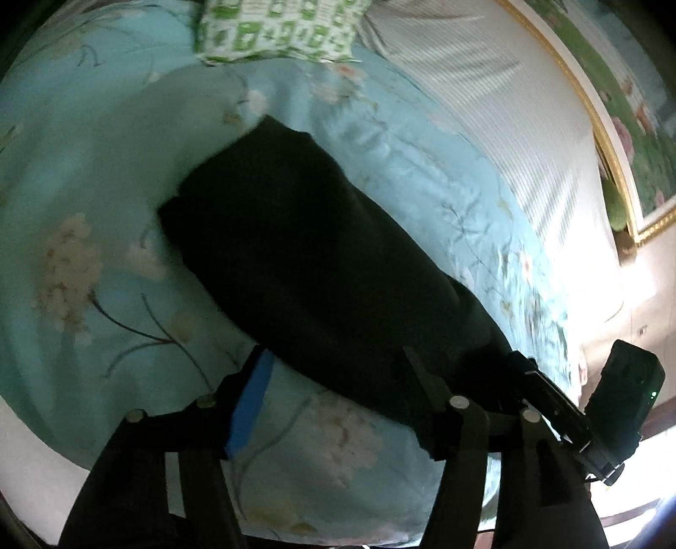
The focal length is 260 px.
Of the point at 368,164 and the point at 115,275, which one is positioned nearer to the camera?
the point at 115,275

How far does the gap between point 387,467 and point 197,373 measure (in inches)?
5.90

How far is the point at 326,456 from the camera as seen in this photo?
138 millimetres

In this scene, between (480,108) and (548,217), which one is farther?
(548,217)

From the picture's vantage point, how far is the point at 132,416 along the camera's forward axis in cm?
6.1

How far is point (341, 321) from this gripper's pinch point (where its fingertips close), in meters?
0.03

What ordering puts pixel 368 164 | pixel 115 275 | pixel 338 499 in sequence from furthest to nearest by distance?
pixel 368 164 > pixel 338 499 > pixel 115 275

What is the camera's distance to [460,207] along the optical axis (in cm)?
39.1

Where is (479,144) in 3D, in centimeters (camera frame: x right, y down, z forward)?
(36.4, -34.2, 50.7)

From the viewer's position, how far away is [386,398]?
0.16 meters

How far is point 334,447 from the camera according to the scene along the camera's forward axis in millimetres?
144

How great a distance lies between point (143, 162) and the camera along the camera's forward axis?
0.12 metres

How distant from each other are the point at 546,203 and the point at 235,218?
0.78 m

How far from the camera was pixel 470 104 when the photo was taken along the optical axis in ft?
1.46

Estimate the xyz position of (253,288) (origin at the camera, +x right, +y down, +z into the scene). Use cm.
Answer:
(-4.2, 0.3, 13.6)

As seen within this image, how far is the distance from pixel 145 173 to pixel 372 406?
21.8 cm

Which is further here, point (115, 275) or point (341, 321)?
point (341, 321)

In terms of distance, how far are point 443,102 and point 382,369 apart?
24.57 inches

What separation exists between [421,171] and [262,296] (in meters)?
0.33

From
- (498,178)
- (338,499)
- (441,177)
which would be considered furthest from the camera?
(498,178)

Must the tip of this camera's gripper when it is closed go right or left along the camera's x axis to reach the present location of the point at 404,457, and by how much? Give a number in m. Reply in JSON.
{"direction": "right", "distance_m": 0.058}

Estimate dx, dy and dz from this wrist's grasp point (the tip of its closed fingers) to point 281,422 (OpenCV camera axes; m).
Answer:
(-0.028, 0.044, 0.001)

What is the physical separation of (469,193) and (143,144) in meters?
0.51

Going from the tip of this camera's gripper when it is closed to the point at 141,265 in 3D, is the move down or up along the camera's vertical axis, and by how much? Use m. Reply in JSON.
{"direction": "up", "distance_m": 0.044}

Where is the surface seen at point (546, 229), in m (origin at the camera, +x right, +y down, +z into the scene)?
(0.631, -0.158, 0.569)

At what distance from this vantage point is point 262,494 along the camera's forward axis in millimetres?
106

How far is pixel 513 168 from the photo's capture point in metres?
0.51
